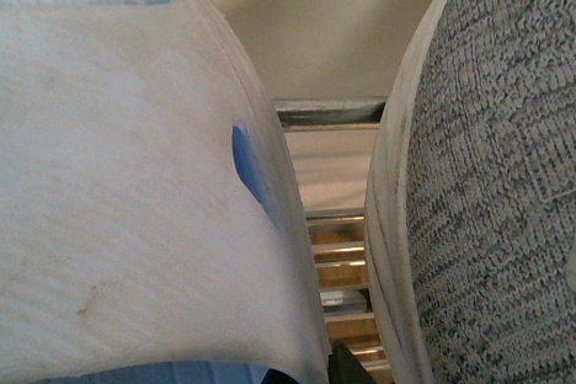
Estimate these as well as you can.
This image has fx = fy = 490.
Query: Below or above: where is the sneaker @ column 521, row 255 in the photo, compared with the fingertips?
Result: above
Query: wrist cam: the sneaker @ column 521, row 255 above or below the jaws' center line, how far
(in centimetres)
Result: 2.2 cm up
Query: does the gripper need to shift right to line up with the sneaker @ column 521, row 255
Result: yep
